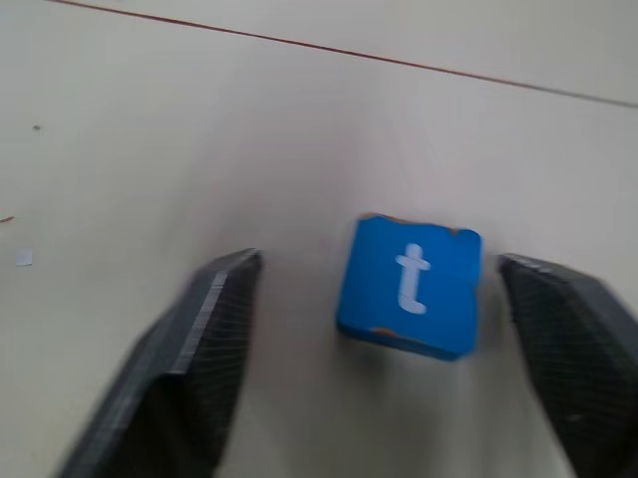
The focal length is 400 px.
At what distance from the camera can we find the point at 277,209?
0.357 ft

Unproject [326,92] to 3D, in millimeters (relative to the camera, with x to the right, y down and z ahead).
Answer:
(4, -48, 130)

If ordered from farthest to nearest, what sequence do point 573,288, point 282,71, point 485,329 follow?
point 282,71
point 485,329
point 573,288

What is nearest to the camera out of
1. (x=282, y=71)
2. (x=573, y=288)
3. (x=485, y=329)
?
(x=573, y=288)

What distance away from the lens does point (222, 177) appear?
11.2cm

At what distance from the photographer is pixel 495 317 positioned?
9.8 cm

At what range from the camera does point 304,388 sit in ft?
0.28

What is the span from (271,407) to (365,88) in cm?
10.2

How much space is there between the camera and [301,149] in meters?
0.12

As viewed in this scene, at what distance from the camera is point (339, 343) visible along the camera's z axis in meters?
0.09

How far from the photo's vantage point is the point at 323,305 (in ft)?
0.32

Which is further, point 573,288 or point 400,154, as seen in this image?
point 400,154

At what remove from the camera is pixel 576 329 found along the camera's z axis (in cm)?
6.8

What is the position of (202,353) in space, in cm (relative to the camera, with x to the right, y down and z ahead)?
(-1.8, 1.9, 6.3)

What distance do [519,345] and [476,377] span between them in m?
0.01

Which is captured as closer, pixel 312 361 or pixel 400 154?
pixel 312 361

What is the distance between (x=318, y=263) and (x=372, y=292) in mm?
18

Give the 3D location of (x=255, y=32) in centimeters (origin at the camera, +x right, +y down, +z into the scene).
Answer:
(-2.1, -7.5, 14.2)

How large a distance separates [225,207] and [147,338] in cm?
5.1

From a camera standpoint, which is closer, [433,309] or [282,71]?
[433,309]

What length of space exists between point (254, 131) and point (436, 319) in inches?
2.98

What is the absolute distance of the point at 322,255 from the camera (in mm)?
104

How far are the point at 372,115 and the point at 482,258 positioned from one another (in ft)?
0.18
